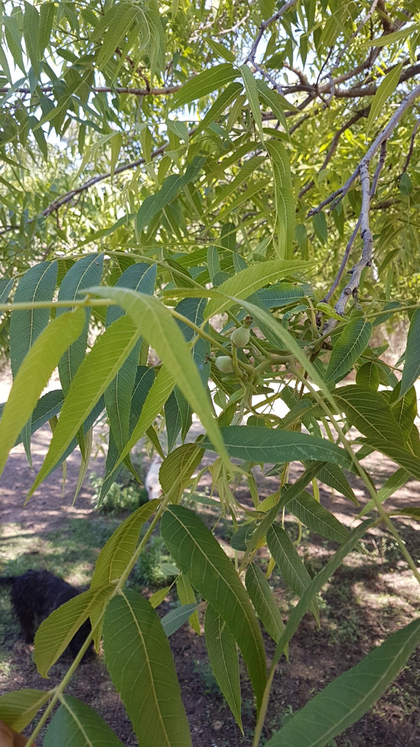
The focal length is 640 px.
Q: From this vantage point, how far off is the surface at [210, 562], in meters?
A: approx. 0.27 m
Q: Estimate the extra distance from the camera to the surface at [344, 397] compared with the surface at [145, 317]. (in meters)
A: approx. 0.11 m
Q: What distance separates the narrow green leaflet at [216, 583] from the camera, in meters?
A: approx. 0.26 m
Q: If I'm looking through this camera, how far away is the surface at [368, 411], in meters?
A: approx. 0.31 m
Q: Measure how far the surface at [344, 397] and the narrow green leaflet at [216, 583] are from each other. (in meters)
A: approx. 0.11 m
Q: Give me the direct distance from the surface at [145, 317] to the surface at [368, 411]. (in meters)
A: approx. 0.14 m
